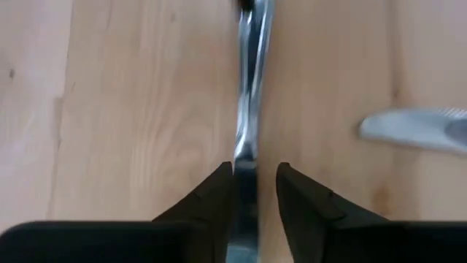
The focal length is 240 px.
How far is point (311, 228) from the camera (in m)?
0.070
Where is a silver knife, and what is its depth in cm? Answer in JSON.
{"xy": [425, 128], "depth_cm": 11.8}
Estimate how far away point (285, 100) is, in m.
0.127
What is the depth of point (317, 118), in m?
0.125
